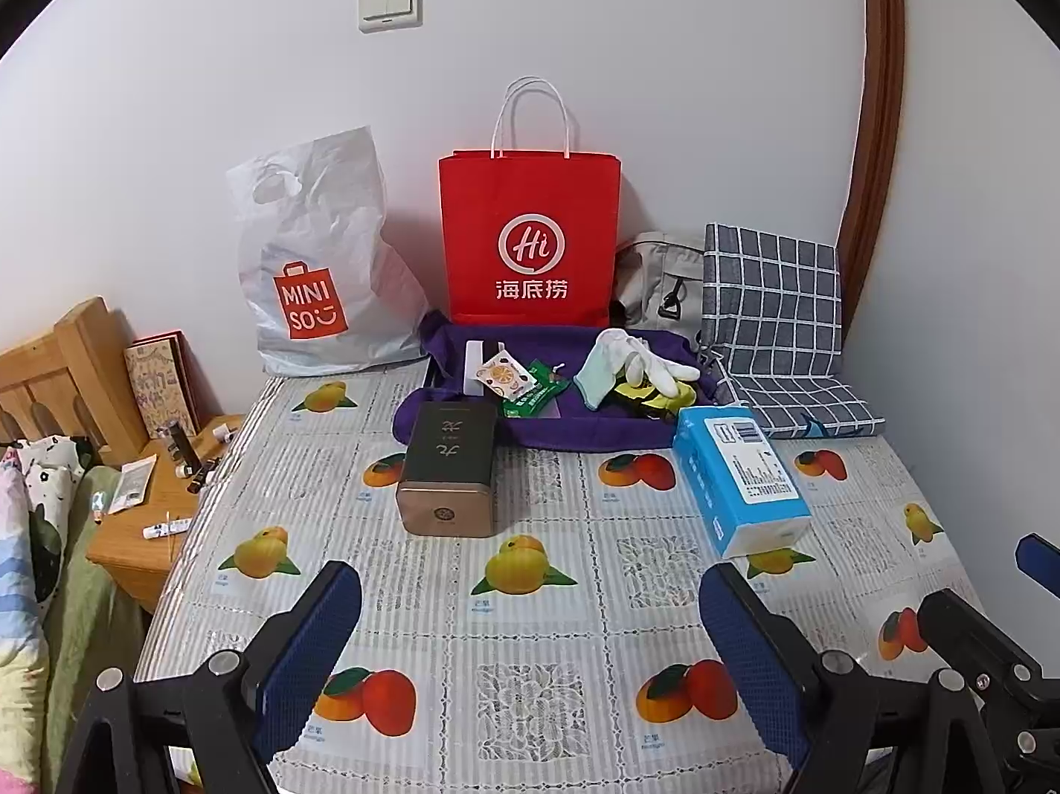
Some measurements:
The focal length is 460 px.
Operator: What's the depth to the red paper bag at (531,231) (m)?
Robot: 0.540 meters
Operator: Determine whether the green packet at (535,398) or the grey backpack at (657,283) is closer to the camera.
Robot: the green packet
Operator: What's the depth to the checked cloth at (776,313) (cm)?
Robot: 57.0 centimeters
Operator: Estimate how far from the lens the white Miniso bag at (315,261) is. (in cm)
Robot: 45.3 centimeters
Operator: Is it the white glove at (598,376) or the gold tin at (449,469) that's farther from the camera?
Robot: the white glove
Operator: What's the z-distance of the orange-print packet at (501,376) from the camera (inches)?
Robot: 20.9 inches
